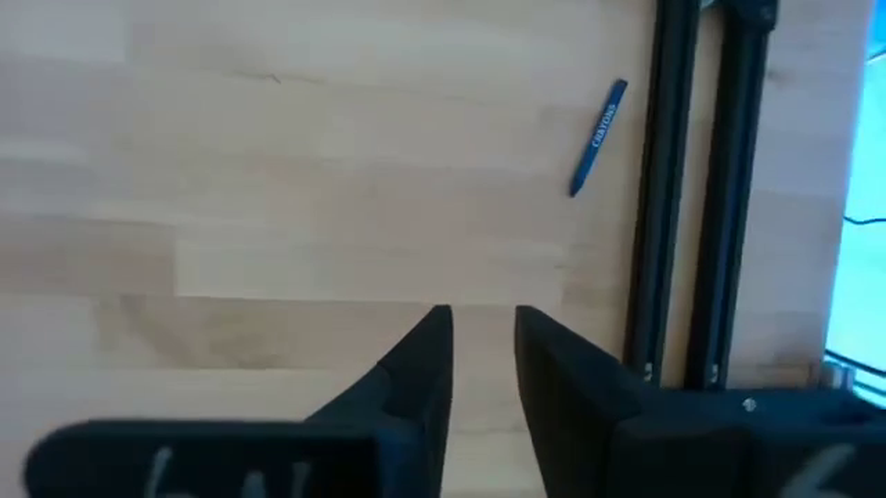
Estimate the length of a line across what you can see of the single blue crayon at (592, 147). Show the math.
Actual size ≈ 9.1 cm
Edges: (572, 195), (622, 79)
Size in the image = √((622 - 572)² + (195 - 79)²) = 126 px
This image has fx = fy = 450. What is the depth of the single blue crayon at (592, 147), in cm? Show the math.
Depth = focal length · actual size / size in the image = 450 · 9.1 / 126 = 32.5 cm
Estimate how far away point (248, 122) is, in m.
0.29
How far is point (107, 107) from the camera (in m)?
0.28
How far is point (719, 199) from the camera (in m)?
0.33
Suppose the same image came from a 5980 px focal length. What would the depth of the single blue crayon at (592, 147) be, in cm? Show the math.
Depth = focal length · actual size / size in the image = 5980 · 9.1 / 126 = 431.9 cm
